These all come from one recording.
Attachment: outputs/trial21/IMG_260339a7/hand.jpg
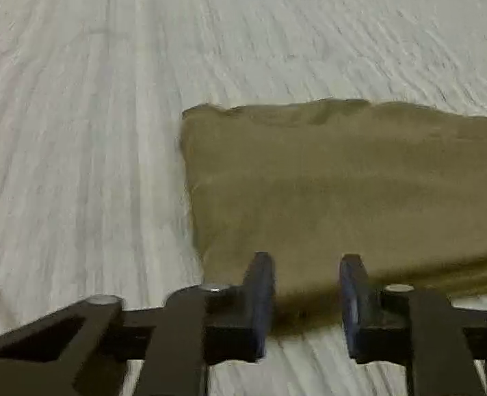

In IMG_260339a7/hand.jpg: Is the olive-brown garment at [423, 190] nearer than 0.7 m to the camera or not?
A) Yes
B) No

A) Yes

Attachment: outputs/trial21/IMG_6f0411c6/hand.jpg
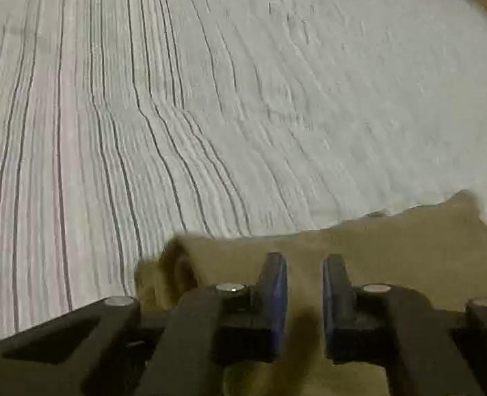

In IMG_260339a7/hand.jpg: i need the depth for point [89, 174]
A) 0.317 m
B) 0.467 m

A) 0.317 m

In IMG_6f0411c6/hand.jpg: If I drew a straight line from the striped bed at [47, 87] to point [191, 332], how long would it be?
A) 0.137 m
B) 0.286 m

B) 0.286 m

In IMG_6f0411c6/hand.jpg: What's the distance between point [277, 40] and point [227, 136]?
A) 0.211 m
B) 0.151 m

A) 0.211 m

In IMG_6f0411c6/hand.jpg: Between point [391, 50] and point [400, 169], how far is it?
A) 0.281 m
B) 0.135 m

A) 0.281 m

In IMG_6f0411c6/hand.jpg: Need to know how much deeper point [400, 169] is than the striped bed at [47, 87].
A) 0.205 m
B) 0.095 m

B) 0.095 m

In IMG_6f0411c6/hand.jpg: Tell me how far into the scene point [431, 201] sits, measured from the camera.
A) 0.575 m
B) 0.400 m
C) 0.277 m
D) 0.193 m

B) 0.400 m

